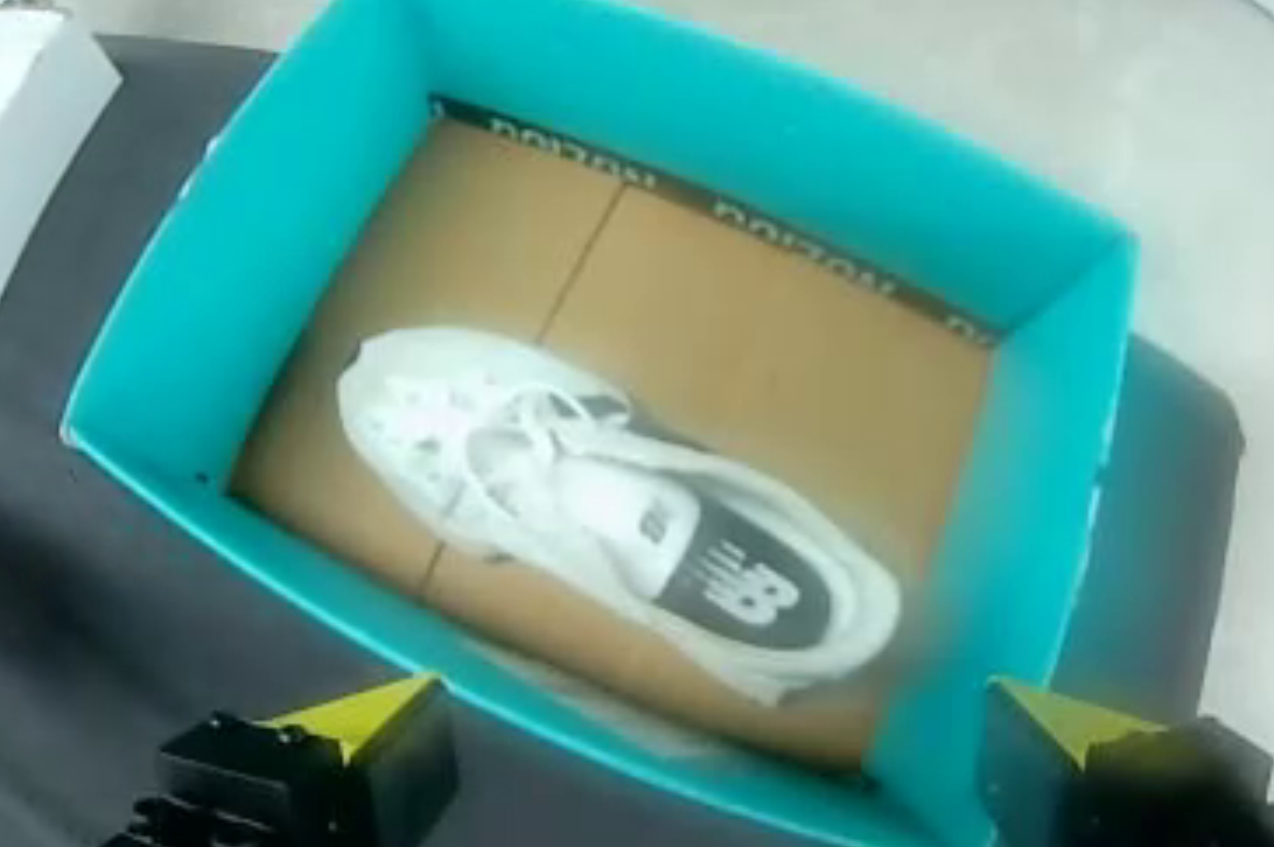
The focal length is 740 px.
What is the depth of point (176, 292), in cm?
26.5
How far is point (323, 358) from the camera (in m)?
0.385
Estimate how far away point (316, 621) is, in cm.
35.5
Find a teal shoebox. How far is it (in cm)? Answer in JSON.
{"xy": [876, 187], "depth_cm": 35.1}
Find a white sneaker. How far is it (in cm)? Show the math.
Pixel: (505, 446)
Endpoints: (574, 587), (655, 428)
Apparent size = √((655 − 574)² + (587 − 428)²) = 178 px
True size ≈ 7.6 cm
Depth = focal length × true size / apparent size = 740 × 7.6 / 178 = 31.6 cm
